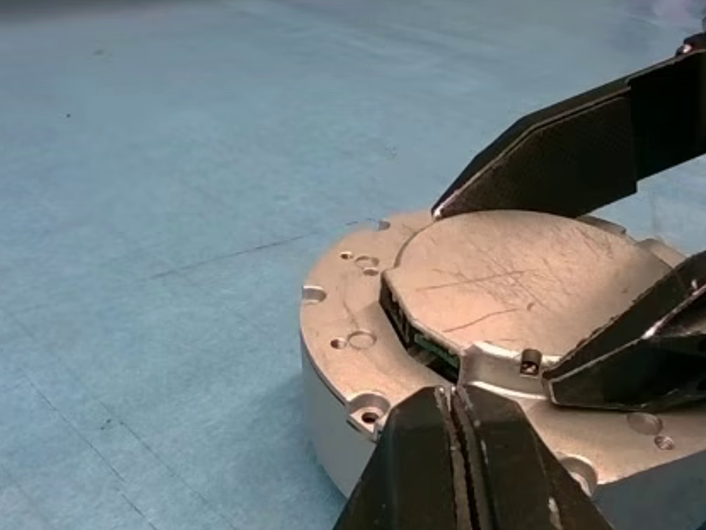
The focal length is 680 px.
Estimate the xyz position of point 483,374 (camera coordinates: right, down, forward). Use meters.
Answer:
(0.023, 0.020, 0.118)

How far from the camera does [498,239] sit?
0.15 metres

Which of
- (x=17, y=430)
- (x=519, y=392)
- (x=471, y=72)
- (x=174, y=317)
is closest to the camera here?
(x=519, y=392)

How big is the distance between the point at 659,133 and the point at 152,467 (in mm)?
138

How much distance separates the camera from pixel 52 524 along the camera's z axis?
12.9 cm

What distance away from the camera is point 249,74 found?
1.267 ft

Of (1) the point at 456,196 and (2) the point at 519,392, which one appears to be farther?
(1) the point at 456,196

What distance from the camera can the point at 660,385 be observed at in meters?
0.11

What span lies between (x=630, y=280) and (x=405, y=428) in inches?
3.04

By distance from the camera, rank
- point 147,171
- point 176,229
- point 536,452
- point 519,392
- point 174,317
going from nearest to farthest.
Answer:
point 536,452 < point 519,392 < point 174,317 < point 176,229 < point 147,171

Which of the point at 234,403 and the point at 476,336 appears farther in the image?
the point at 234,403

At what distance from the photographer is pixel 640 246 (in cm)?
14.6

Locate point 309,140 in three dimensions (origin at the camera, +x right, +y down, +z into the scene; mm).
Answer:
(-19, -55, 308)

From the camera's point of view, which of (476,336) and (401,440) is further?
(476,336)

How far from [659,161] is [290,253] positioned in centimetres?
11.5

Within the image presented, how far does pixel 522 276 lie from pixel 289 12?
0.43 metres

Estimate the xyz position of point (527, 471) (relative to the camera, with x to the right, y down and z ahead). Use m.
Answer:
(0.019, 0.023, 0.071)

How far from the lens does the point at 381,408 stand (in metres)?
0.11

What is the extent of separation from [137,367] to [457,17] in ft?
1.48

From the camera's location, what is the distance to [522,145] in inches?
6.04

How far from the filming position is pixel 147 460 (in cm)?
14.4

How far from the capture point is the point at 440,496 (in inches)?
2.67

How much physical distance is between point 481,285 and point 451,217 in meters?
0.03
